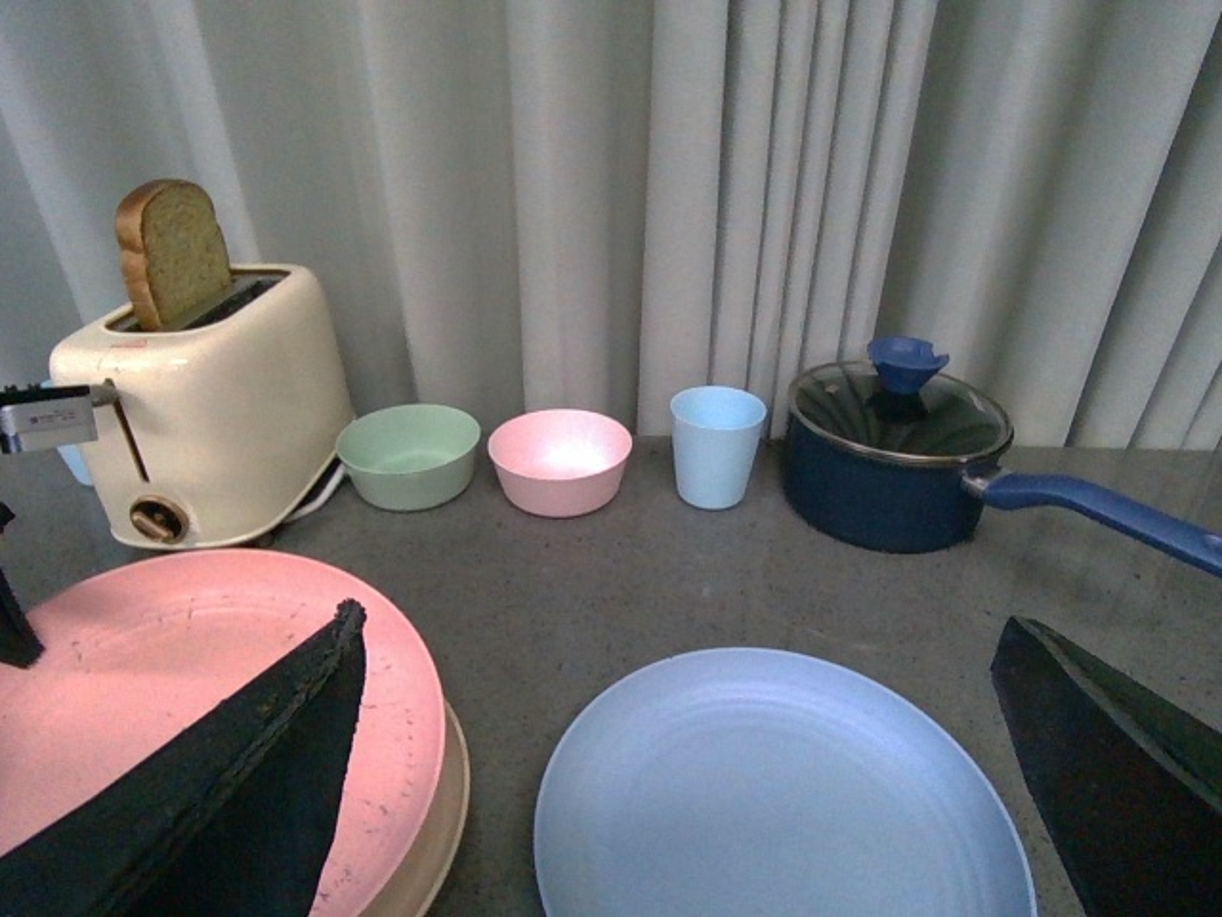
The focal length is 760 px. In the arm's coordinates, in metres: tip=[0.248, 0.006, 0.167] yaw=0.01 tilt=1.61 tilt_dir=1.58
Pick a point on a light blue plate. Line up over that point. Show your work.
Light blue plate: at (732, 782)
Where the gripper would land: below the image
Error right in the image ≈ 0.048 m
Error up in the image ≈ 0.196 m
Image right, in the arm's axes = (cos(yaw), sin(yaw)) = (cos(0.01), sin(0.01)) = (1.000, 0.010)
Image up, in the arm's axes = (-sin(yaw), cos(yaw)) = (-0.010, 1.000)
Move = error right × image right + error up × image up = 0.048 × (1.000, 0.010) + 0.196 × (-0.010, 1.000) = (0.046, 0.196) m
Goal = tip + move = (0.248, 0.006) + (0.046, 0.196) = (0.294, 0.202) m
Distance to move = √(0.046² + 0.196²) = 0.201 m
Lined up before the move (within 0.02 m)? 0.201 ≥ 0.02, so no
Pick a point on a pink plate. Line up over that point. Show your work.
Pink plate: at (149, 640)
Where the gripper would land: below the image
Error right in the image ≈ -0.263 m
Error up in the image ≈ 0.238 m
Image right, in the arm's axes = (cos(yaw), sin(yaw)) = (cos(0.01), sin(0.01)) = (1.000, 0.010)
Image up, in the arm's axes = (-sin(yaw), cos(yaw)) = (-0.010, 1.000)
Move = error right × image right + error up × image up = -0.263 × (1.000, 0.010) + 0.238 × (-0.010, 1.000) = (-0.265, 0.235) m
Goal = tip + move = (0.248, 0.006) + (-0.265, 0.235) = (-0.017, 0.241) m
Distance to move = √((-0.265)² + 0.235²) = 0.354 m
Lined up before the move (within 0.02 m)? 0.354 ≥ 0.02, so no
